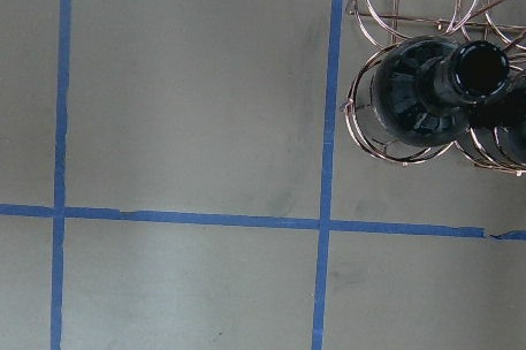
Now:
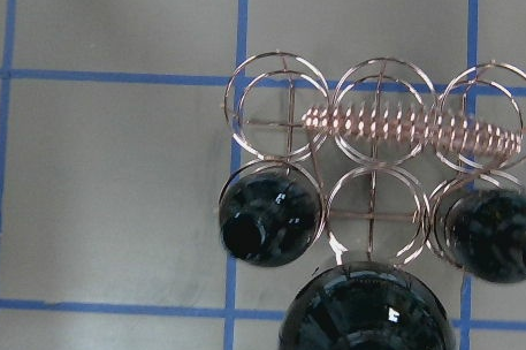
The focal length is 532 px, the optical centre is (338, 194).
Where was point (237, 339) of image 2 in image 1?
[332, 251]
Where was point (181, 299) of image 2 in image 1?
[272, 209]
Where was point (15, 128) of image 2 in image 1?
[79, 11]
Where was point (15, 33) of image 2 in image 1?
out of view
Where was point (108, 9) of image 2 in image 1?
out of view
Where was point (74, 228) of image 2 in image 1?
[151, 129]
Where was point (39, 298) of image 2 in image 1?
[112, 206]
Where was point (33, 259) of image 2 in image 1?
[105, 163]
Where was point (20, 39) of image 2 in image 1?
out of view
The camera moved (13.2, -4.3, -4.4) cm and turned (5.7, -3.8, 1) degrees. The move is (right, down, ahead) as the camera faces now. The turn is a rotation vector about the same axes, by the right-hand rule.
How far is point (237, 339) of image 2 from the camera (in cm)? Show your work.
In image 1: (332, 251)
Lens distortion: small
Corrected for the turn = (332, 251) rotated by (-5.7, 3.8, -1) degrees = (369, 305)
Disparity in x = 369 - 237 = 132 px
Pixels from centre = 369 - 338 = 31 px
Depth = (focal length · move right - pixels from centre · move ahead) / disparity = (532 · 13.2 - 31 · (-4.4)) / 132 = (7022.4 - (-136.4)) / 132 = 7158.8 / 132 = 54.2 cm
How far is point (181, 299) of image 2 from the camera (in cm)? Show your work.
In image 1: (272, 209)
Lens distortion: small
Corrected for the turn = (272, 209) rotated by (-5.7, 3.8, -1) degrees = (308, 263)
Disparity in x = 308 - 181 = 127 px
Pixels from centre = 308 - 338 = -30 px
Depth = (focal length · move right - pixels from centre · move ahead) / disparity = (532 · 13.2 - (-30) · (-4.4)) / 127 = (7022.4 - 132) / 127 = 6890.4 / 127 = 54.3 cm
